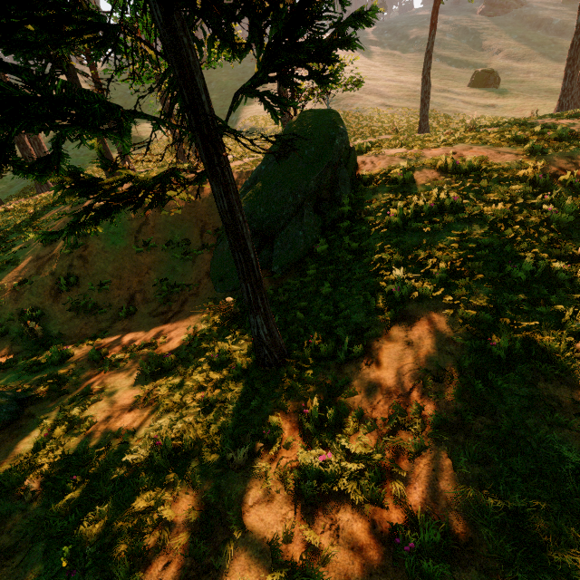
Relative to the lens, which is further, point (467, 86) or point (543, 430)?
point (467, 86)

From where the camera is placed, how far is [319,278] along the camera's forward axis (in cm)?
787

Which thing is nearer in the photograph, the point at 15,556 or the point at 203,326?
the point at 15,556

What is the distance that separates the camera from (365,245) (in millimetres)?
7785

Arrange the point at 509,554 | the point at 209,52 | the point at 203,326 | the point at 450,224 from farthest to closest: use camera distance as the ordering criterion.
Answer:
the point at 203,326 → the point at 450,224 → the point at 209,52 → the point at 509,554

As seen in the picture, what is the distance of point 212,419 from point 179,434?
543 mm

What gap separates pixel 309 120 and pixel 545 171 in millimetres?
6959

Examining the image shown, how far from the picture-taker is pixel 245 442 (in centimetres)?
430

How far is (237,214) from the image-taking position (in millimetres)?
4879

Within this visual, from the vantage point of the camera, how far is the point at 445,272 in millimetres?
5961

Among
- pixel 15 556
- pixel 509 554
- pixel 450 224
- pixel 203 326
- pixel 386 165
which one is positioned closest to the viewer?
pixel 509 554

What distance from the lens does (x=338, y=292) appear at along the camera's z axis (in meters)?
7.21

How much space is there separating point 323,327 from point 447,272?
2.85m

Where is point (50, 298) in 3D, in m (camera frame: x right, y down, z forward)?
(-8.22, 0.30, 9.95)

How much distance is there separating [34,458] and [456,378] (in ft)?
22.5

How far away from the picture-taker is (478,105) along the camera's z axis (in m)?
34.3

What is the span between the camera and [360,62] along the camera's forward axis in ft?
211

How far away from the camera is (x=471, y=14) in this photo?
75.1 meters

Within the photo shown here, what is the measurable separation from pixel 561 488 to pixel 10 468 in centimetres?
734

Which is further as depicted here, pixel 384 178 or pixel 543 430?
pixel 384 178

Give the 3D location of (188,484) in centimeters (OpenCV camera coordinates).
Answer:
(-139, 264, 394)

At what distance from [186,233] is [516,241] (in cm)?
991

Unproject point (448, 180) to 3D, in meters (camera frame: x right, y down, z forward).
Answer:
(4.54, -3.13, 8.32)
